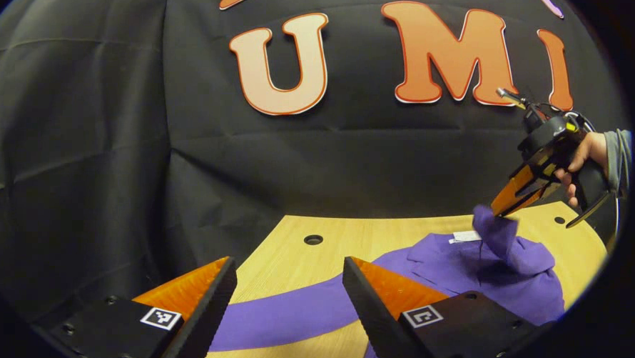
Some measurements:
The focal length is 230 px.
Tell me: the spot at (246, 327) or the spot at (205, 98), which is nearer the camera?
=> the spot at (246, 327)
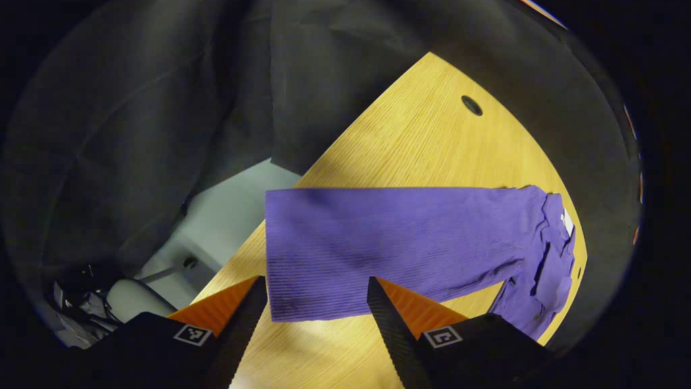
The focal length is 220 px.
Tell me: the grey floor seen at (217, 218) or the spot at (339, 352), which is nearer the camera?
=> the spot at (339, 352)
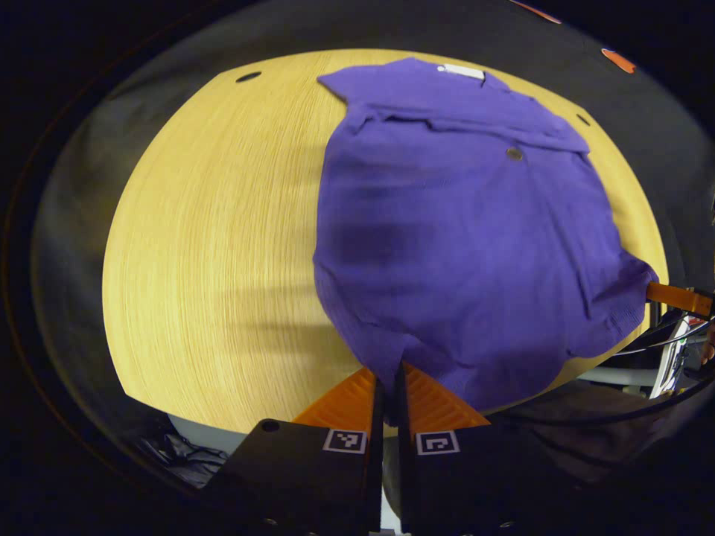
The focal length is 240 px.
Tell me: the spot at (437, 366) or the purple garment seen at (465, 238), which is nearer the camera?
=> the spot at (437, 366)
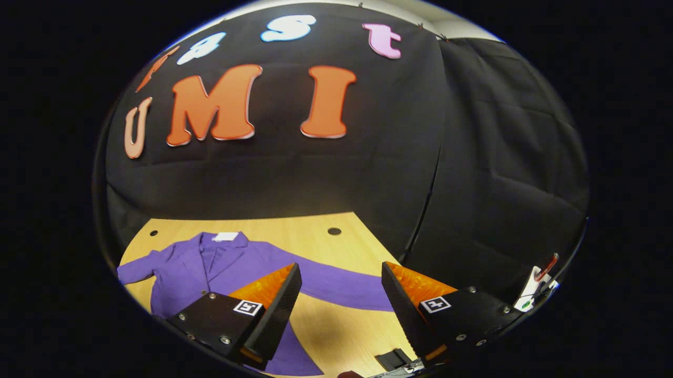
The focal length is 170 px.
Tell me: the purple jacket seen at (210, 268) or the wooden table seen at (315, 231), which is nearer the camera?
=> the purple jacket
